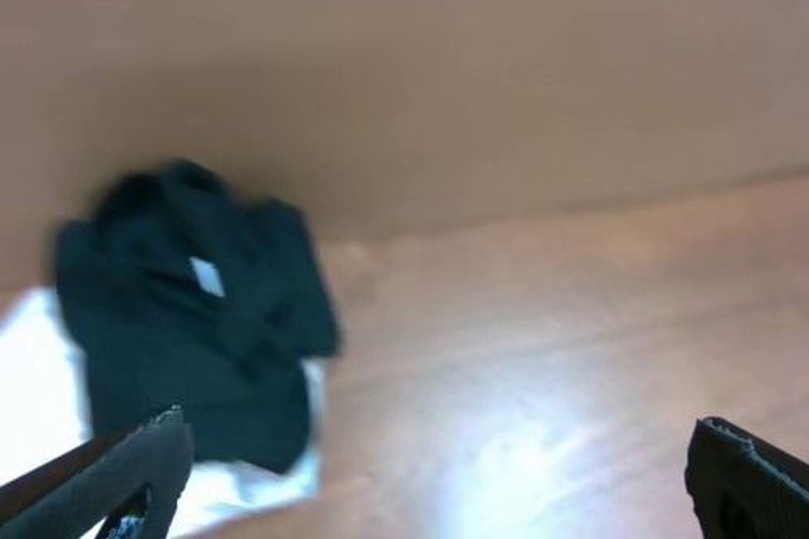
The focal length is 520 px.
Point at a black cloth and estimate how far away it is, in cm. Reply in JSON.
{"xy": [200, 351], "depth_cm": 37.6}
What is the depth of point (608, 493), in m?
0.49
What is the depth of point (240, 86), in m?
0.37
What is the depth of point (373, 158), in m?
0.47
